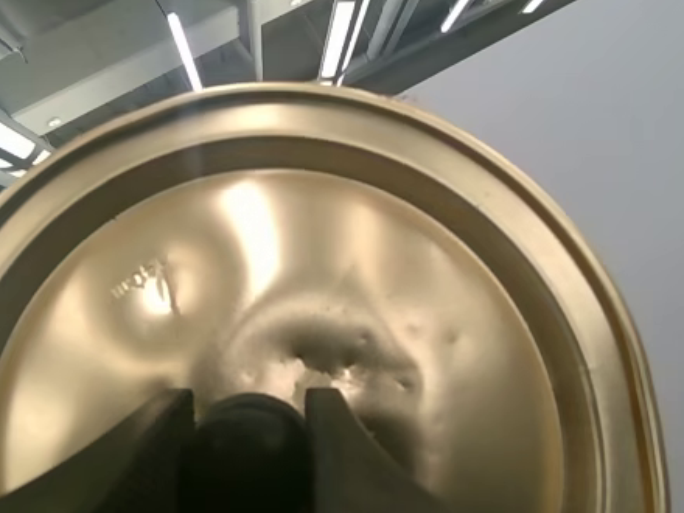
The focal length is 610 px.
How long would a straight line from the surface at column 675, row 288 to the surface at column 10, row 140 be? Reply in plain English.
About 260 cm, straight-line.
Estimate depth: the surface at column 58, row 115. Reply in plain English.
Around 318 cm.
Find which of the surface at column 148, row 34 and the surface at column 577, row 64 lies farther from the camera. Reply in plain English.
The more distant is the surface at column 148, row 34.
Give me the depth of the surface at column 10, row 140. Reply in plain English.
The depth is 243 cm.
